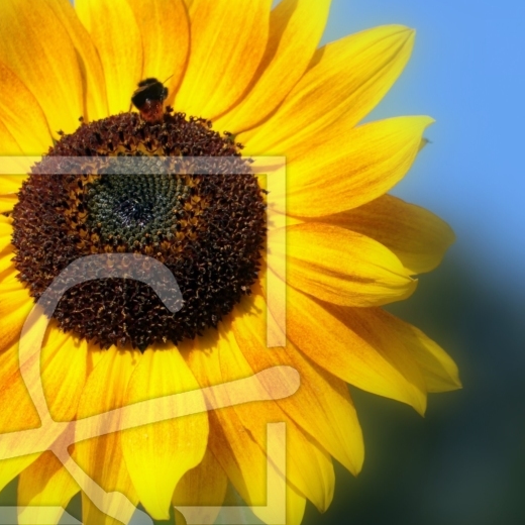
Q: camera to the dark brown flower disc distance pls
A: 44.5 cm
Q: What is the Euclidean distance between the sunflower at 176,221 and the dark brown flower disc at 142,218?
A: 0.8 cm
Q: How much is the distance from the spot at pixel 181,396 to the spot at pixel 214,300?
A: 2.6 cm
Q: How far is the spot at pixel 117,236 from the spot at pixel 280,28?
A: 7.3 cm
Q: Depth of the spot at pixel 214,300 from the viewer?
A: 44.9 cm
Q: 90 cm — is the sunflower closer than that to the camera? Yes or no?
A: Yes
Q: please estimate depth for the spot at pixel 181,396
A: 44.6 cm
